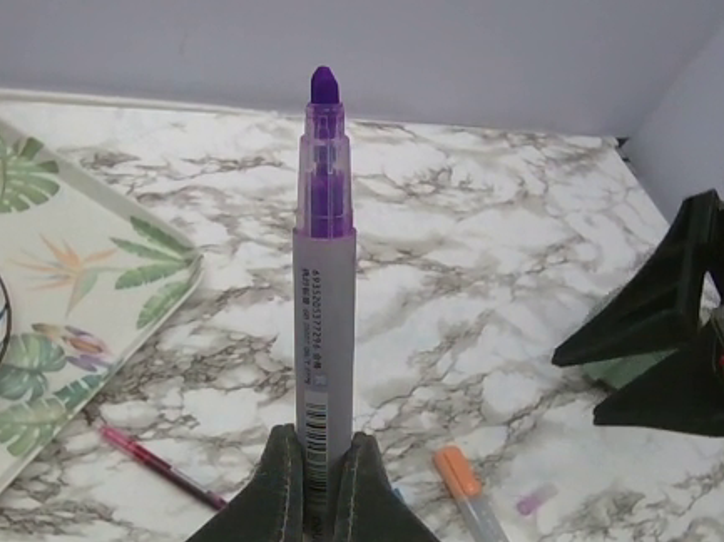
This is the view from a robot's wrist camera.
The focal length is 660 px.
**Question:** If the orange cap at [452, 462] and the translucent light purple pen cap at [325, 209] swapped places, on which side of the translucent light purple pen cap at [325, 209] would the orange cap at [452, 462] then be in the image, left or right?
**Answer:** Left.

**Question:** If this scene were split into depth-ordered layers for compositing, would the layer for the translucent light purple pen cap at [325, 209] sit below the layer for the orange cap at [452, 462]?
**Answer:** No.

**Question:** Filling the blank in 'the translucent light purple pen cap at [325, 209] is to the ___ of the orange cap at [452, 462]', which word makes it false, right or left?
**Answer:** Right.

